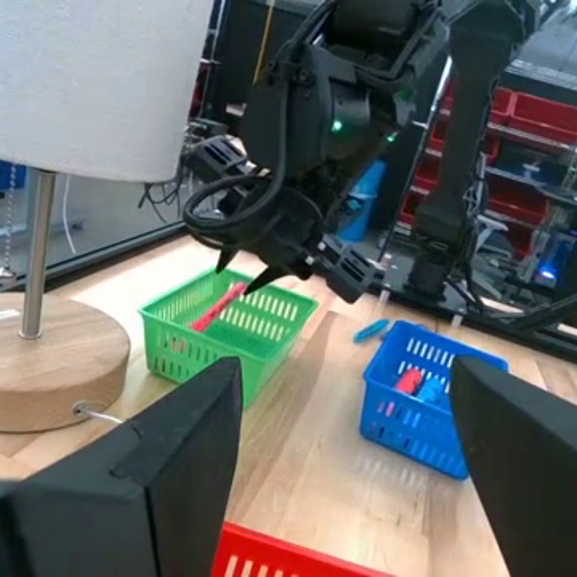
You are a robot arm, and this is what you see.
Prompt: Reading this photo left to right like a line of text, which comes first, the white lamp shade at (45, 85) or the red marker at (229, 295)?
Response: The white lamp shade

Prompt: After a quarter turn clockwise of the image, which of the white lamp shade at (45, 85) or the red marker at (229, 295) lies closer to the right edge?
Response: The white lamp shade

Prompt: If a pointer landed on the white lamp shade at (45, 85) when it was meant for the red marker at (229, 295), which direction would correct it, right or left?
Response: Right

